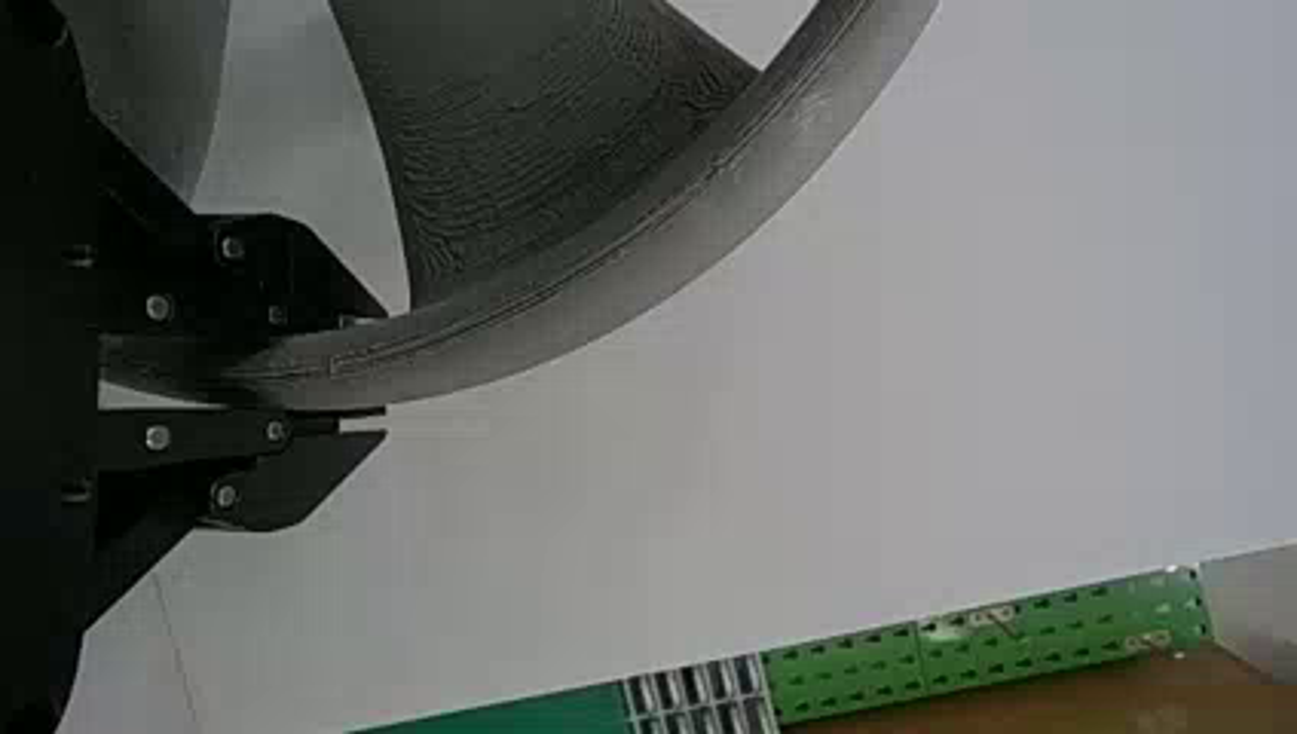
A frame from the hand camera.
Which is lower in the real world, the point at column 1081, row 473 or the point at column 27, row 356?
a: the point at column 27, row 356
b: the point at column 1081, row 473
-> b: the point at column 1081, row 473
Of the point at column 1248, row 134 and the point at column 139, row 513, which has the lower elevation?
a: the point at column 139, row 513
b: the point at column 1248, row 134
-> b: the point at column 1248, row 134
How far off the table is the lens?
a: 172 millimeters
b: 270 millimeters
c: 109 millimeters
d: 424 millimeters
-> b: 270 millimeters
